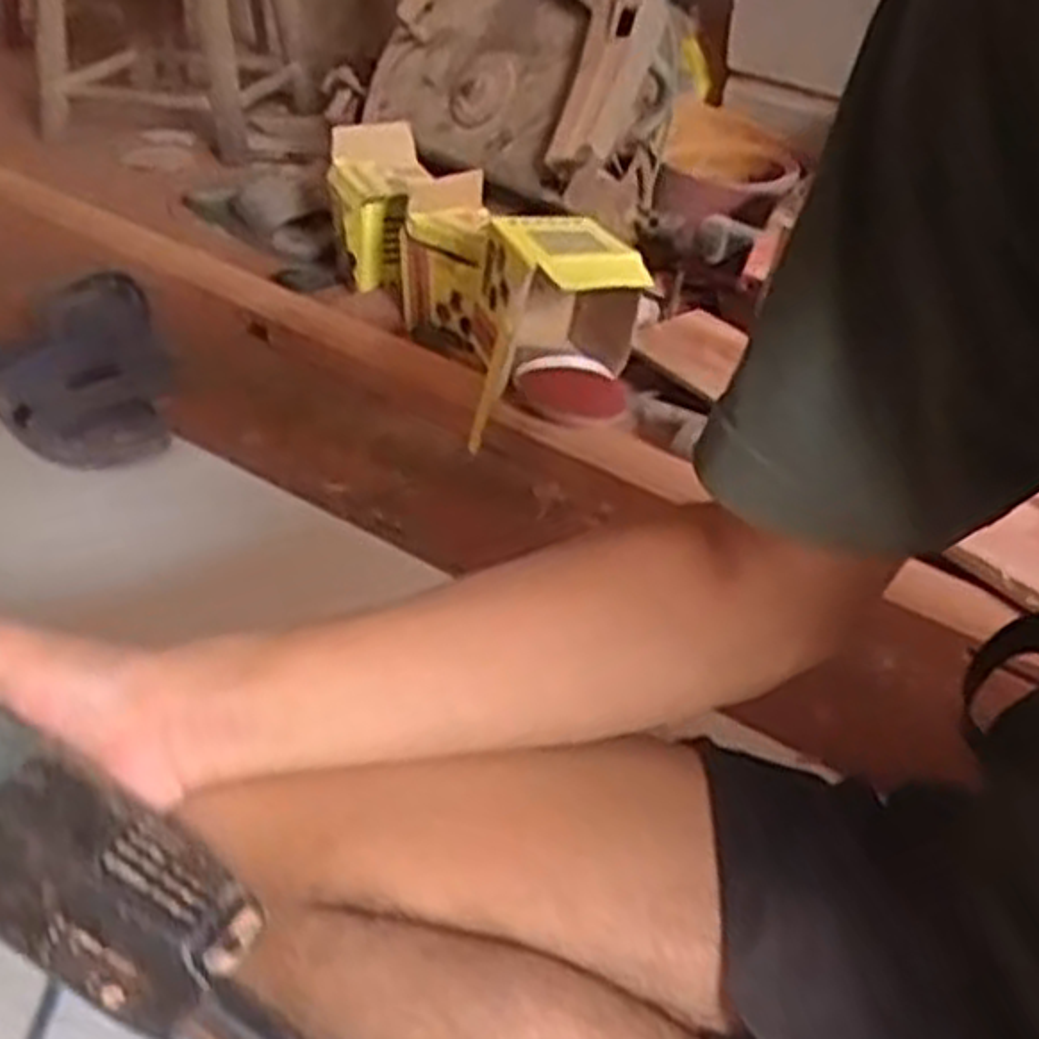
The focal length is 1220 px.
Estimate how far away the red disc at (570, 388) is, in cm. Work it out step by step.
Edge pixels: (510, 384), (627, 390)
Physical size ~ 10.8 cm
Apparent size = sqrt((627 - 510)**2 + (390 - 384)**2) = 117 px
Depth = focal length * physical size / apparent size = 1220 * 10.8 / 117 = 112.6 cm
